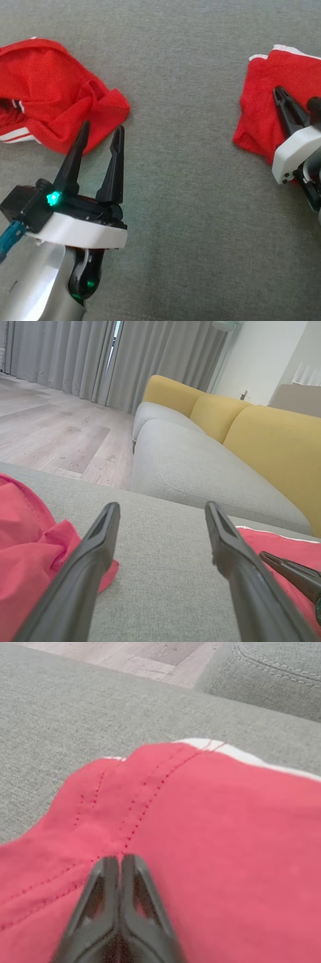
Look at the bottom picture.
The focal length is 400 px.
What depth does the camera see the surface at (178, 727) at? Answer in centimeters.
19.8 centimeters
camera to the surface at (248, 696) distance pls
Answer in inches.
14.7 inches
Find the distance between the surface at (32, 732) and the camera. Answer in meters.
0.182 meters
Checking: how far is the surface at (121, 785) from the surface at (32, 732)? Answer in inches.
3.0 inches
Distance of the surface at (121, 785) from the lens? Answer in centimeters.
12.9 centimeters
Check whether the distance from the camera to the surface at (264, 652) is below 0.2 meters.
no
